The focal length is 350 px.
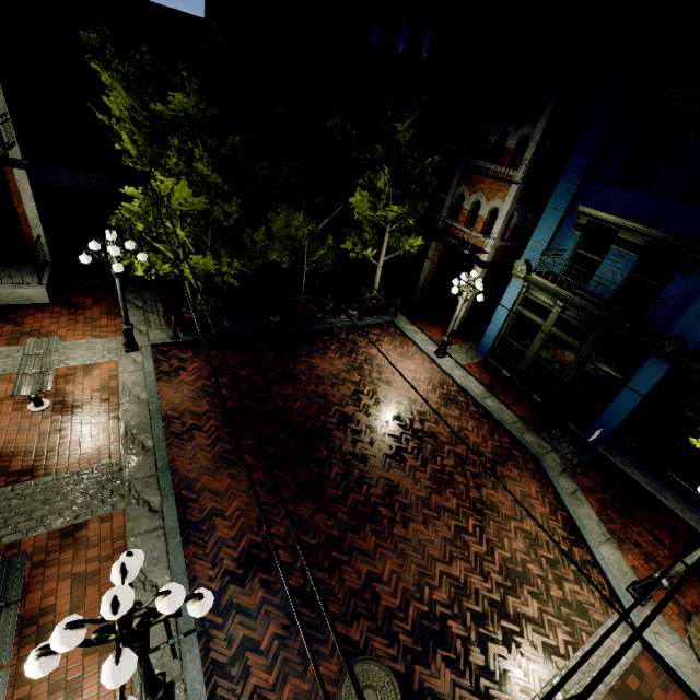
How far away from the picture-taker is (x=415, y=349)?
14516 millimetres

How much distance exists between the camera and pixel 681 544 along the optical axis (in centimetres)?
908

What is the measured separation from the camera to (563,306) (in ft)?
39.1

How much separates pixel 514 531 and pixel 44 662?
8.82 metres

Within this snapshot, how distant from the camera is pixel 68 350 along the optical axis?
33.7 ft

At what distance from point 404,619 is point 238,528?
365 centimetres

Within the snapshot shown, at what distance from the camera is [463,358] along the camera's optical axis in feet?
47.4

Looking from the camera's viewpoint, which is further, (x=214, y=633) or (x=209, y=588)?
(x=209, y=588)

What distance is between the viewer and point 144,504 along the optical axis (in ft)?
23.5

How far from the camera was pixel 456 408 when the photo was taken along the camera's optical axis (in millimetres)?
11922

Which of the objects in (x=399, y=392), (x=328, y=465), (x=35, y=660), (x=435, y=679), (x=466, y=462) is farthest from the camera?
(x=399, y=392)

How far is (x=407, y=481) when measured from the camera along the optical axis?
358 inches

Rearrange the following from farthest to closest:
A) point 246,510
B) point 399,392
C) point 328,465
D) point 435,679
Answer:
point 399,392, point 328,465, point 246,510, point 435,679

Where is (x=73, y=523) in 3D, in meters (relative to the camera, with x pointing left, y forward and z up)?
(5.23, 6.62, -3.28)

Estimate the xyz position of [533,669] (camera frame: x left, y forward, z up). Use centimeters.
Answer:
(-331, 632, -577)

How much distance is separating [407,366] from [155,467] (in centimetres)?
879

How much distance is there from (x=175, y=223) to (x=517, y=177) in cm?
1194

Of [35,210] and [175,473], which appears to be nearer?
[175,473]

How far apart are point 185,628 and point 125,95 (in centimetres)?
1096

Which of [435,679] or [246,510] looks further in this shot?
[246,510]

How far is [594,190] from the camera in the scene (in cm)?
1081

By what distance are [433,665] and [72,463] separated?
8.20 meters

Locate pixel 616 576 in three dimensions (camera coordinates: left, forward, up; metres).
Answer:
(-6.04, 7.94, -5.15)
